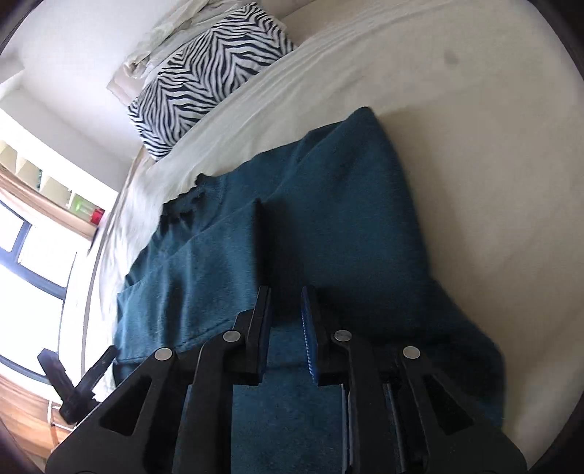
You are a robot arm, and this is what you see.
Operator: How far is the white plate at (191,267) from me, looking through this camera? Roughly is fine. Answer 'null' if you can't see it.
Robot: null
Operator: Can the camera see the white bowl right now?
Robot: No.
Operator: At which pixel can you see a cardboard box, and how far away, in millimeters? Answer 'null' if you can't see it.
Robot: null
